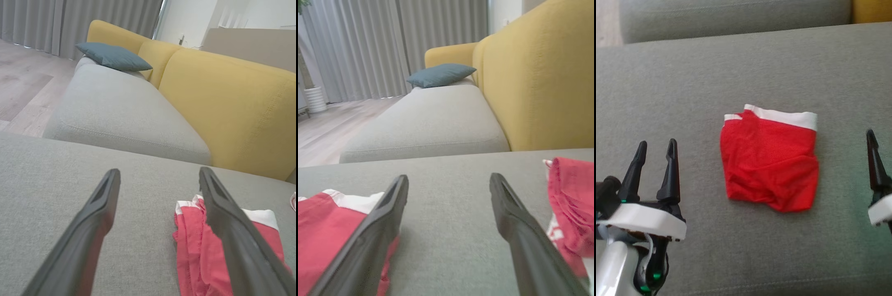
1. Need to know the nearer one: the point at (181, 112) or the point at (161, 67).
The point at (181, 112)
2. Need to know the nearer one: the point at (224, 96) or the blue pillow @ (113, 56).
The point at (224, 96)
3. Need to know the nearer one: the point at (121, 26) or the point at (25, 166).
The point at (25, 166)
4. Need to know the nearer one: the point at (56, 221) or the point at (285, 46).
The point at (56, 221)
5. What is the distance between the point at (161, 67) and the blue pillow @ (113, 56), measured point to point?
384 millimetres
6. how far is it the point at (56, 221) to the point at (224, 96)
767 millimetres
